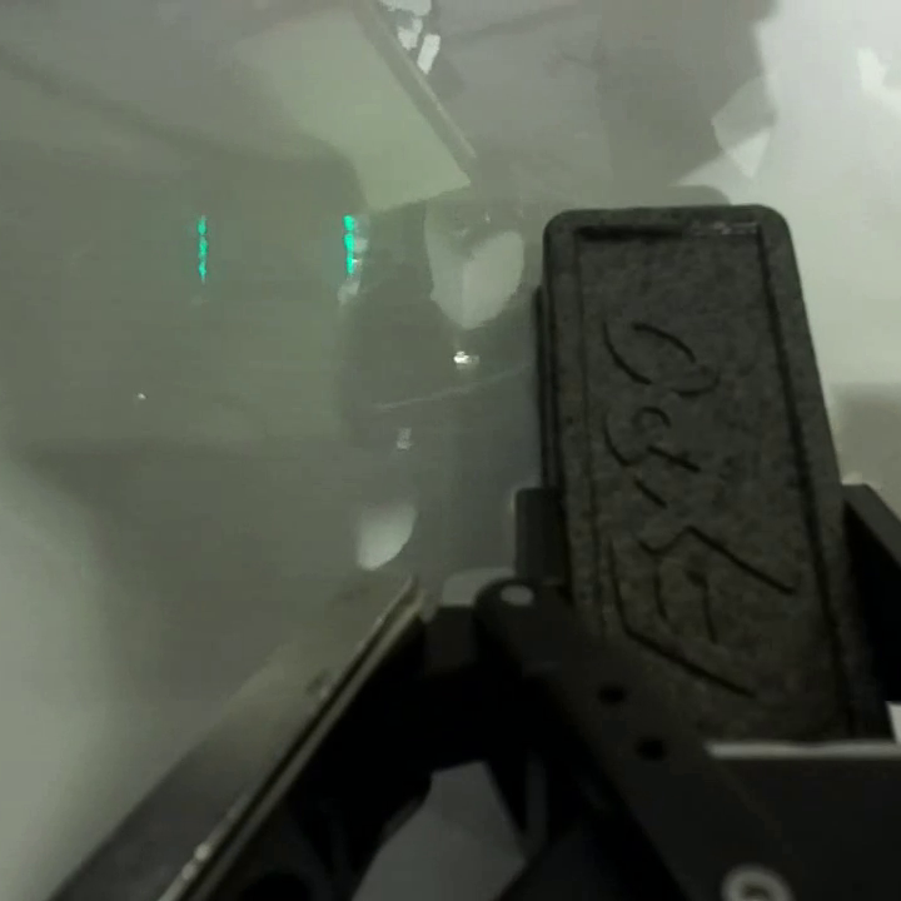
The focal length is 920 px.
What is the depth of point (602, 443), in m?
0.157
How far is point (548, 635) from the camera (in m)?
0.109
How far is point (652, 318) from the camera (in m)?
0.170
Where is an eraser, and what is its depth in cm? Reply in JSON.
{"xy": [687, 462], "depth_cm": 15.6}
